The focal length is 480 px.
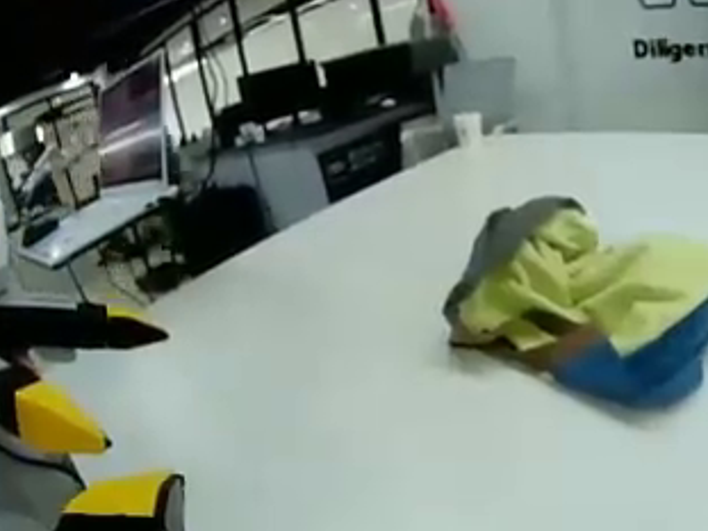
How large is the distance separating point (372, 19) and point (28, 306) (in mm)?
4099

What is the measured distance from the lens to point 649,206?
1.808 ft

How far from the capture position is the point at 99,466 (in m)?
0.358

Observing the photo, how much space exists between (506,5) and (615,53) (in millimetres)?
676

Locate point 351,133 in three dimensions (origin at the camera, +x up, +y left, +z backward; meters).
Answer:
(0.684, 0.024, -2.458)

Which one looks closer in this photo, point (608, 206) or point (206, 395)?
point (206, 395)

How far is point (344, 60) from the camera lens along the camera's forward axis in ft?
12.211

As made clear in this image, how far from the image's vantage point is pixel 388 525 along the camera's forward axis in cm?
24.8

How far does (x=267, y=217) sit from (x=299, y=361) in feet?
7.882

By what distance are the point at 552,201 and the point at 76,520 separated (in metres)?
0.451

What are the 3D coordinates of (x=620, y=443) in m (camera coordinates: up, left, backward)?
(-0.109, -0.157, -0.245)

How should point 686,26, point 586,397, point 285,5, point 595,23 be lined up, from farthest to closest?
1. point 285,5
2. point 595,23
3. point 686,26
4. point 586,397

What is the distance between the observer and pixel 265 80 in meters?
2.887

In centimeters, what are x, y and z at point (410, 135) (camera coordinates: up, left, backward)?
(65.9, -27.7, -238.4)

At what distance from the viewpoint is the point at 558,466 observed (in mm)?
249

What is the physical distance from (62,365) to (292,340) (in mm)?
359

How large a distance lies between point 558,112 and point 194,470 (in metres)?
2.604

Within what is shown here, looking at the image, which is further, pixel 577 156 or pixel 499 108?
pixel 499 108

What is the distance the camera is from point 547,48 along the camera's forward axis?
7.521 feet

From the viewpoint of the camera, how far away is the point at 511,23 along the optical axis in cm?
235.4

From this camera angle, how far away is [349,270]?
0.608m

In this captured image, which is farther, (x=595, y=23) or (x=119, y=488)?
(x=595, y=23)

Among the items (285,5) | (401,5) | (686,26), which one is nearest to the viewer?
(686,26)
